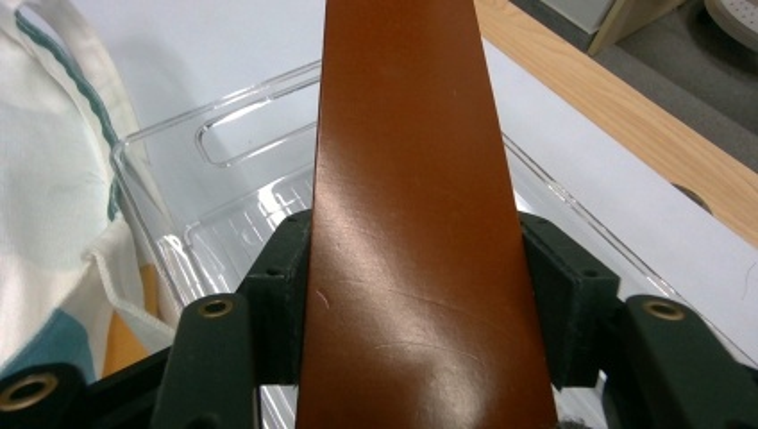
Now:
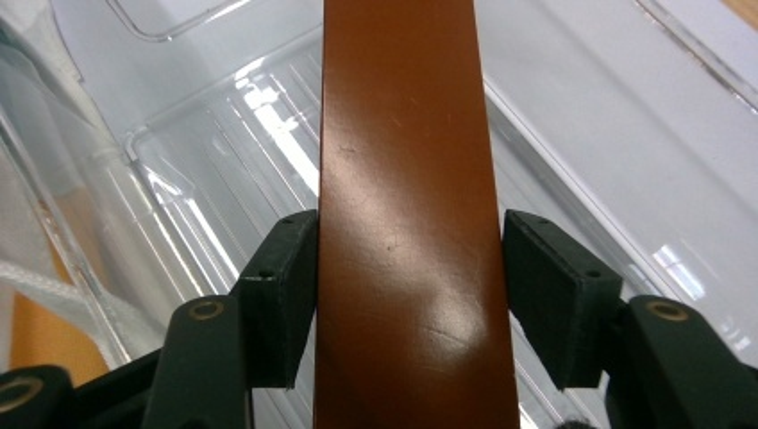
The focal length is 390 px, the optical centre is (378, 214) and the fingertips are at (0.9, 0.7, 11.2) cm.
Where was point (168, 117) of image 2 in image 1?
[215, 215]
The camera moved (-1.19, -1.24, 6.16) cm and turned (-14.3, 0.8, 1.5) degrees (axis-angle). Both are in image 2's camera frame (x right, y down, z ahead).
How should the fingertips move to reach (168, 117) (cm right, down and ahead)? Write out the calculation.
Match in image 1: (215, 215)
Lens distortion: small
Without the rotation = (215, 215) rotated by (14.3, -0.8, -1.5) degrees = (202, 120)
Shift in x = 202 - 168 = 34 px
Pixels from centre = 202 - 378 = -176 px
Depth = (focal length × move right - pixels from centre × move ahead) / shift = (390 × (-1.19) - (-176) × 6.16) / 34 = (-464.1 - (-1084.16)) / 34 = 620.06 / 34 = 18.2 cm
Right of the camera = (x - centre x) × depth / focal length = (168 - 378) × 18.2 / 390 = -9.8 cm
Down from the camera = (y - centre y) × depth / focal length = (117 - 214) × 18.2 / 390 = -4.5 cm
Offset = (right, down, depth) - fingertips = (-9.8, -4.5, 18.2) - (0.9, 0.7, 11.2) = (-10.7, -5.2, 7.0) cm
Between the fingers? no
